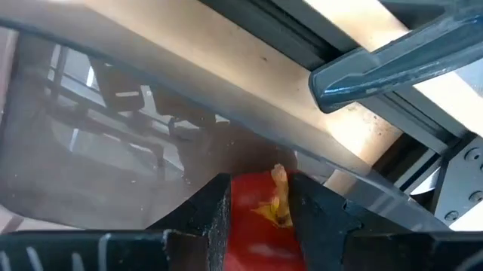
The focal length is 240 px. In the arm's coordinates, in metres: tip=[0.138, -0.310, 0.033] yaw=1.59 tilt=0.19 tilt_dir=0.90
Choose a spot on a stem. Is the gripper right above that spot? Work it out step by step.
Stem: pixel (281, 184)
Spot straight below the gripper: (263, 178)
Offset right in the image ≈ 0.006 m
Offset up in the image ≈ 0.002 m
Image right, in the arm's axes = (cos(yaw), sin(yaw)) = (cos(1.59), sin(1.59)) = (-0.019, 1.000)
Image up, in the arm's axes = (-sin(yaw), cos(yaw)) = (-1.000, -0.019)
Move = offset right × image right + offset up × image up = 0.006 × (-0.019, 1.000) + 0.002 × (-1.000, -0.019) = (-0.002, 0.006) m
New position = tip + move = (0.138, -0.310) + (-0.002, 0.006) = (0.136, -0.304) m
Distance to move = √((-0.002)² + 0.006²) = 0.006 m
Lined up (within 0.02 m)? 0.006 < 0.02, so yes
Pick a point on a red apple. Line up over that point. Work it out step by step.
Red apple: pixel (253, 225)
Spot straight below the gripper: (263, 178)
Offset right in the image ≈ -0.007 m
Offset up in the image ≈ -0.009 m
Image right, in the arm's axes = (cos(yaw), sin(yaw)) = (cos(1.59), sin(1.59)) = (-0.019, 1.000)
Image up, in the arm's axes = (-sin(yaw), cos(yaw)) = (-1.000, -0.019)
Move = offset right × image right + offset up × image up = -0.007 × (-0.019, 1.000) + (-0.009) × (-1.000, -0.019) = (0.009, -0.007) m
New position = tip + move = (0.138, -0.310) + (0.009, -0.007) = (0.147, -0.317) m
Distance to move = √(0.009² + (-0.007)²) = 0.011 m
Lined up to begin with (within 0.02 m)? 0.011 < 0.02, so yes
